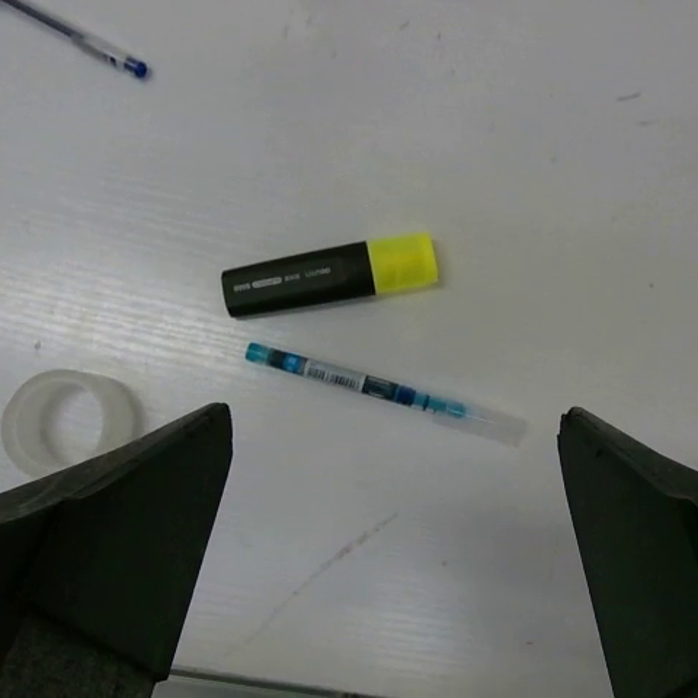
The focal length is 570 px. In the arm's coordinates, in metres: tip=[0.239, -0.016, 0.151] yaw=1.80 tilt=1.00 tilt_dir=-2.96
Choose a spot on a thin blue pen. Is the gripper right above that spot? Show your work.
Thin blue pen: at (90, 44)
Where the gripper would land: (383, 416)
Gap right in the image ≈ -0.156 m
Gap up in the image ≈ 0.190 m
Image right, in the arm's axes = (cos(yaw), sin(yaw)) = (cos(1.80), sin(1.80)) = (-0.227, 0.974)
Image up, in the arm's axes = (-sin(yaw), cos(yaw)) = (-0.974, -0.227)
Move = gap right × image right + gap up × image up = -0.156 × (-0.227, 0.974) + 0.190 × (-0.974, -0.227) = (-0.150, -0.195) m
Target = tip + move = (0.239, -0.016) + (-0.150, -0.195) = (0.089, -0.211) m
Distance to move = √((-0.150)² + (-0.195)²) = 0.246 m
Lined up (within 0.02 m)? 0.246 ≥ 0.02, so no
